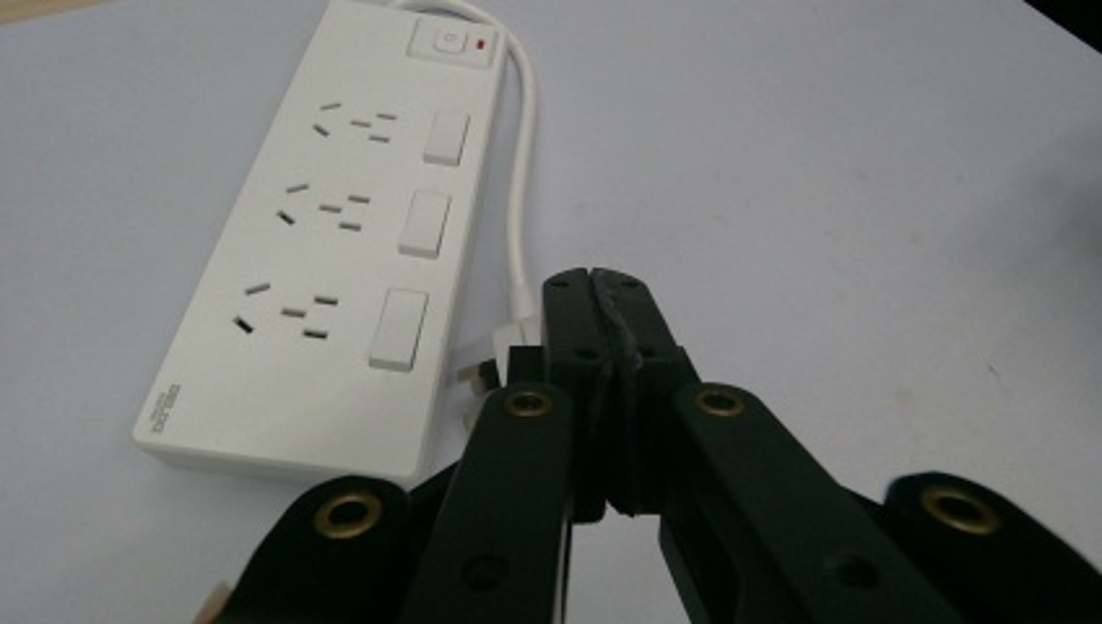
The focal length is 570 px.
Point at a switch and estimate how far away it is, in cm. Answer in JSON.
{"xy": [396, 339], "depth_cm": 18.6}
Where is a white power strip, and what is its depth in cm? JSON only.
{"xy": [300, 383], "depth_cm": 17.8}
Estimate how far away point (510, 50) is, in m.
0.291
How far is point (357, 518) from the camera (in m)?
0.062
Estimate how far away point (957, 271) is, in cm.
26.7
